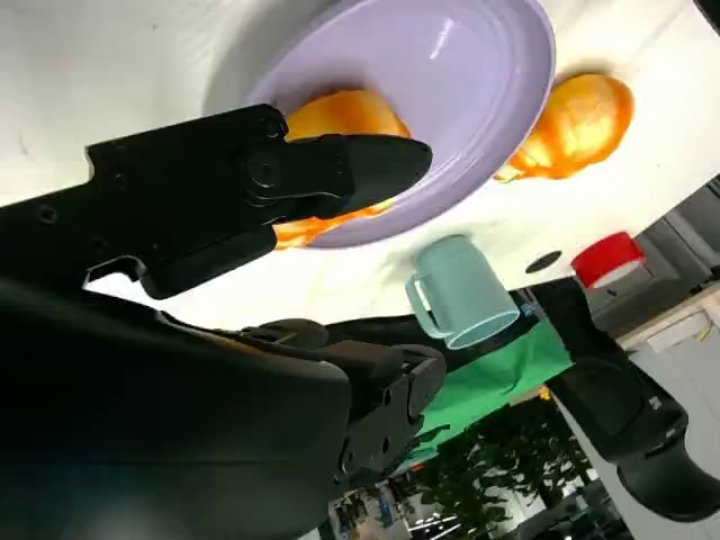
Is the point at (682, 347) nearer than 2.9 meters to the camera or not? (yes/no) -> Yes
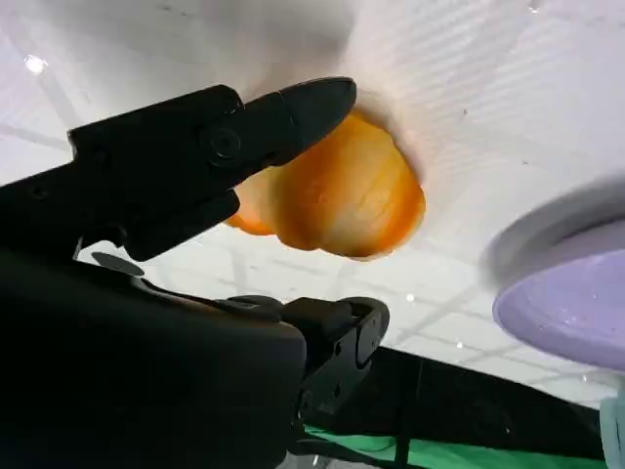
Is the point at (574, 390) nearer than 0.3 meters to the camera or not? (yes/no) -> No
